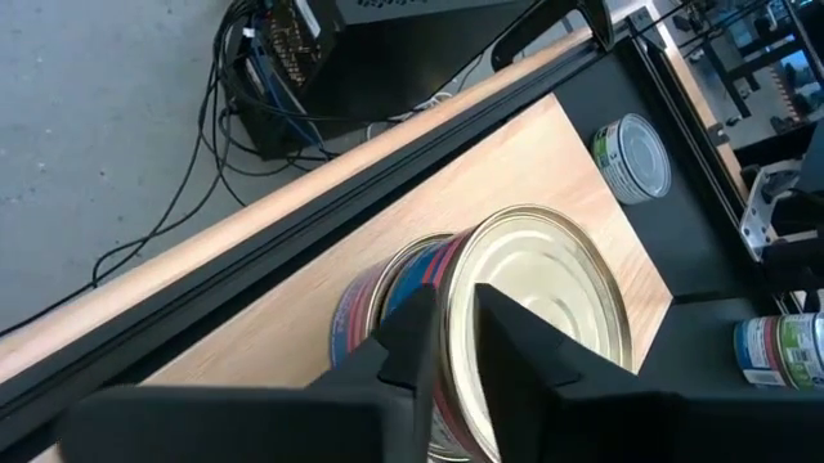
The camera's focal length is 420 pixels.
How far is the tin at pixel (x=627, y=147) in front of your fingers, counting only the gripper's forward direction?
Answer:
about 11.8 inches
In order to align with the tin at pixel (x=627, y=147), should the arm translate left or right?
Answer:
right
